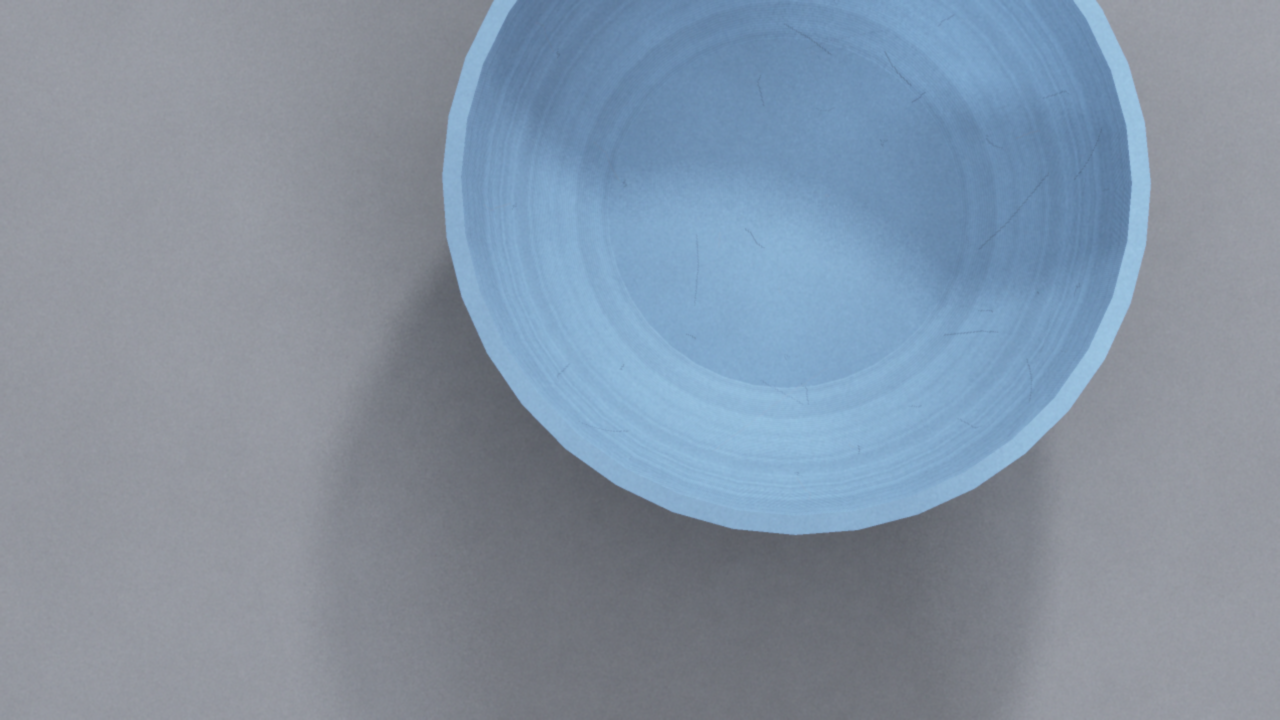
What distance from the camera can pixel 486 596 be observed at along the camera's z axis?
1.538 ft

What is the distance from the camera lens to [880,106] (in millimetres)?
473

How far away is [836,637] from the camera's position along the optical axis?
468 mm

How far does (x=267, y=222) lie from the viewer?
47.5 centimetres

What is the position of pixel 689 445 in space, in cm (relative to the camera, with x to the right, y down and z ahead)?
(0.8, 1.4, 45.6)

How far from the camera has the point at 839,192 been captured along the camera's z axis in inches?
18.58

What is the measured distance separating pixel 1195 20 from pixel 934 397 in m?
0.083

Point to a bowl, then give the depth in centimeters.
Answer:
[796, 239], 47.1 centimeters

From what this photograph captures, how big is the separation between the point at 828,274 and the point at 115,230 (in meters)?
0.123

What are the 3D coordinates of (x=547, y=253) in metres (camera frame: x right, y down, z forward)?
(-0.016, -0.018, 0.462)

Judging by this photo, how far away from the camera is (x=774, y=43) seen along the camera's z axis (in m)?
0.474

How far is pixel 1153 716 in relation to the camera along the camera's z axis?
467mm

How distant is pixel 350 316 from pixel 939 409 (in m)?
0.102

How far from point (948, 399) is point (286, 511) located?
11.4 centimetres

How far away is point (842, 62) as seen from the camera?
474 mm
